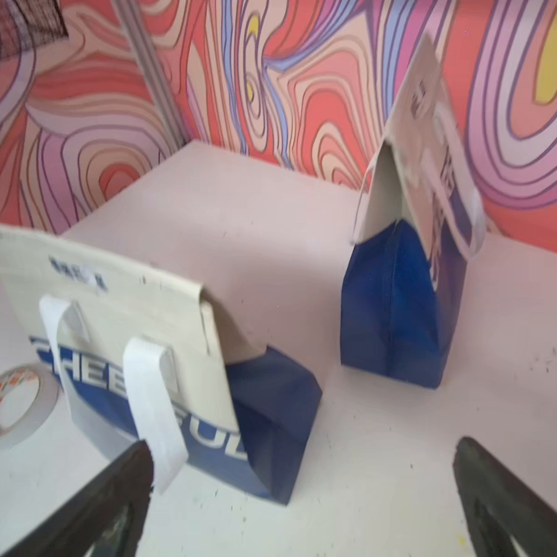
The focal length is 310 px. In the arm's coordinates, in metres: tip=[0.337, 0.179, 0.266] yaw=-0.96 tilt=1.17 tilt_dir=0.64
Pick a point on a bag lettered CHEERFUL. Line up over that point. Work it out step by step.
Bag lettered CHEERFUL: at (145, 337)
Going straight down, the gripper lands at: (328, 528)
Gap right in the picture ≈ -0.094 m
Gap up in the picture ≈ 0.066 m
Picture right, in the arm's axes = (cos(yaw), sin(yaw)) = (cos(-0.96), sin(-0.96)) = (0.574, -0.819)
Picture up, in the arm's axes = (-sin(yaw), cos(yaw)) = (0.819, 0.574)
Move = gap right × picture right + gap up × picture up = -0.094 × (0.574, -0.819) + 0.066 × (0.819, 0.574) = (0.000, 0.115) m
New position = tip + move = (0.337, 0.179) + (0.000, 0.115) = (0.337, 0.294) m
Length of the move = √(0.000² + 0.115²) = 0.115 m
Lined up before the move (within 0.02 m)? 0.115 ≥ 0.02, so no
